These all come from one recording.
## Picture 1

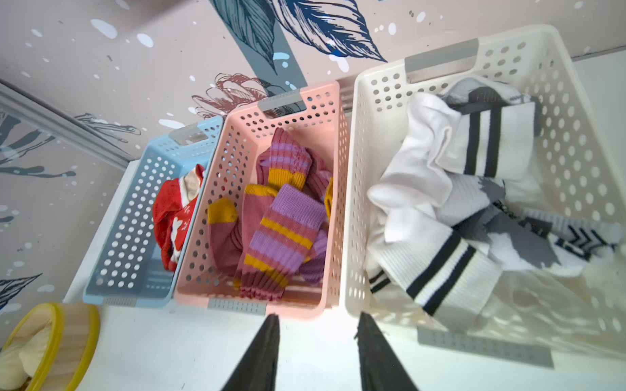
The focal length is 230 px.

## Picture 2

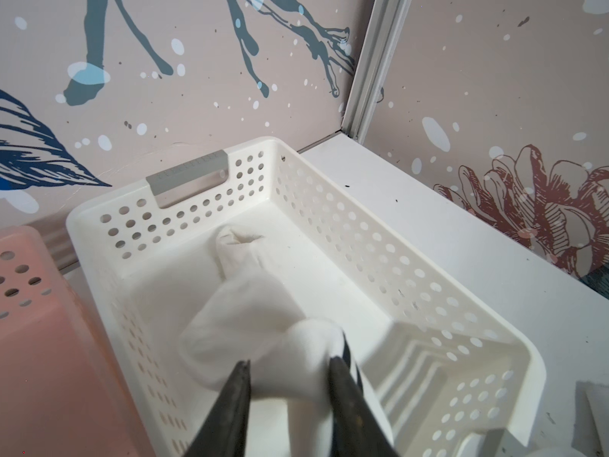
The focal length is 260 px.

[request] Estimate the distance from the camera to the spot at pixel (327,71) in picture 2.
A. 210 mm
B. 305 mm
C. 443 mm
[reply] C
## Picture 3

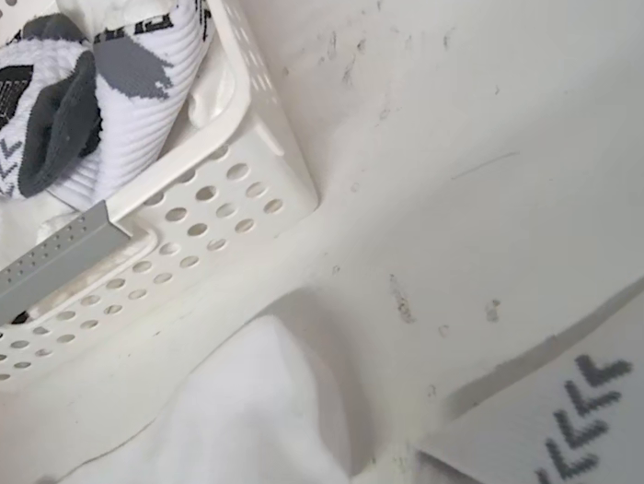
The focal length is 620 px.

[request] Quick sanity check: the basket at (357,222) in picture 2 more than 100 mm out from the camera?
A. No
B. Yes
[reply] B
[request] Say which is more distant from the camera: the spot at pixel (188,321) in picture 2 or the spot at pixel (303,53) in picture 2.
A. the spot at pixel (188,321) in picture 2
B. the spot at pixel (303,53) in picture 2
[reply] B
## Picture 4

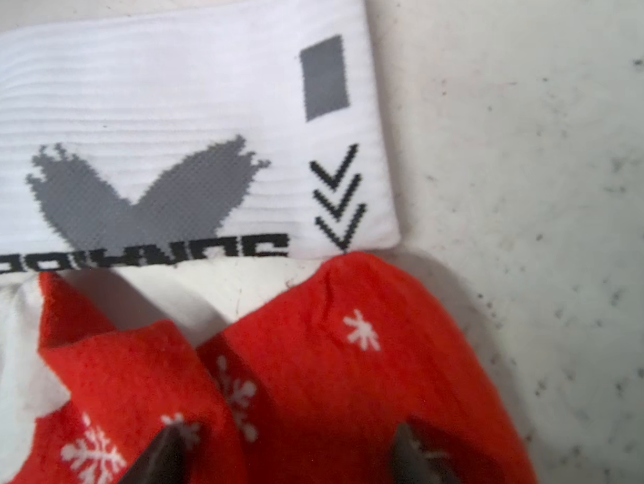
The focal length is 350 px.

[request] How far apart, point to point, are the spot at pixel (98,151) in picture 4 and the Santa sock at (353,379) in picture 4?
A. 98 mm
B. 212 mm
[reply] A
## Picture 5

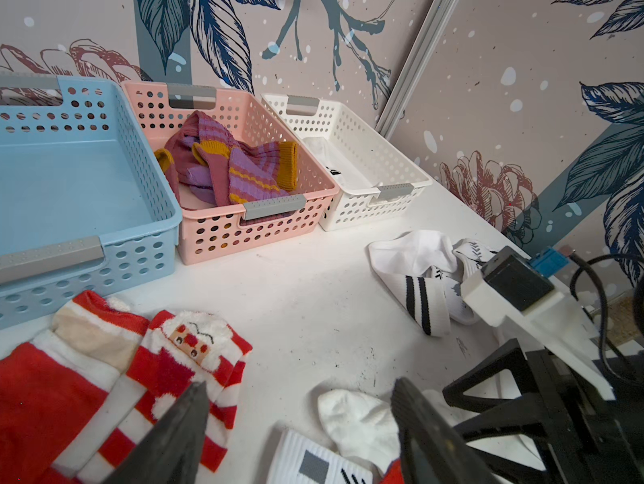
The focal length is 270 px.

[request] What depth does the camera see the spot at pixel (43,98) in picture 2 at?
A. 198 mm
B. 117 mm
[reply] A
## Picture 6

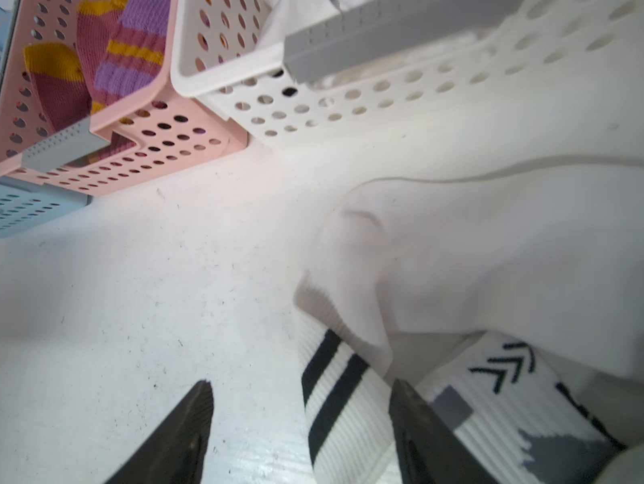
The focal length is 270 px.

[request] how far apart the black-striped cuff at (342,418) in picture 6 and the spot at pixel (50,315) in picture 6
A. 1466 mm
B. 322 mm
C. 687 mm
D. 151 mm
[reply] B
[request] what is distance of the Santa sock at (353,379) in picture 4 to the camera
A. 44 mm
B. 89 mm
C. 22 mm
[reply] B
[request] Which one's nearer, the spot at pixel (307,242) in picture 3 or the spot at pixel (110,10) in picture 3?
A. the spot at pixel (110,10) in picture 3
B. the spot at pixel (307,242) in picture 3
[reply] B
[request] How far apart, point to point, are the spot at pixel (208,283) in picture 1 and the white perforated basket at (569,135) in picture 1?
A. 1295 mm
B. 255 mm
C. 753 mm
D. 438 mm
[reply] D
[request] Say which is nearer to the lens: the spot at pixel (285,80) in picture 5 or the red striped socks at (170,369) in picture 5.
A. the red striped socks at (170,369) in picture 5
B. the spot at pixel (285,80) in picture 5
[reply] A
